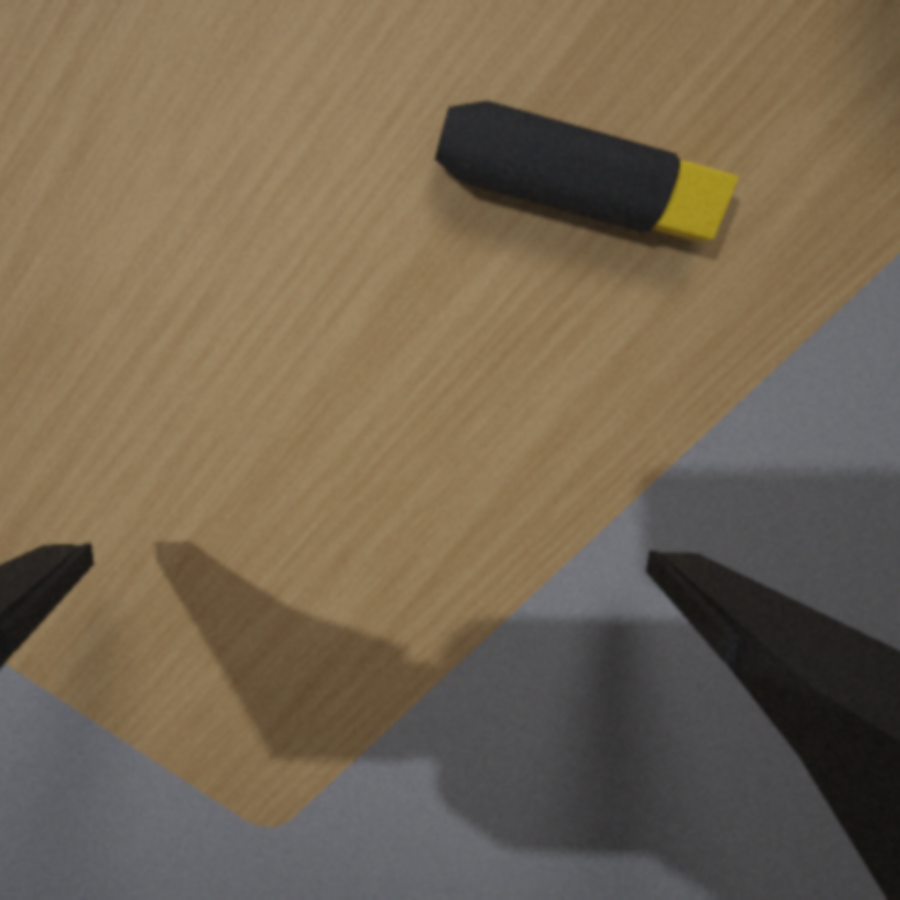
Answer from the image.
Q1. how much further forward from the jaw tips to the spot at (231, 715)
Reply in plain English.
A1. The axial distance from the jaws to the spot at (231, 715) is 2 cm.

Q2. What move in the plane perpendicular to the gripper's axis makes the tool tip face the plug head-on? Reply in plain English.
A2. Lining the jaws up with the plug requires a translation of 4 cm right and 7 cm up.

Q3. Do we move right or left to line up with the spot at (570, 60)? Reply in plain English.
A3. Measured against the claw, the spot at (570, 60) lies right.

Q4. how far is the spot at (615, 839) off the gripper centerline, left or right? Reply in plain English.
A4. The arm's lateral step to align the jaws with the spot at (615, 839) is 6 cm right.

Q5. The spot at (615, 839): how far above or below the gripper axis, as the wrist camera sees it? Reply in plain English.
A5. In the gripper's frame, the spot at (615, 839)'s up/down displacement from the approach line is 9 cm down.

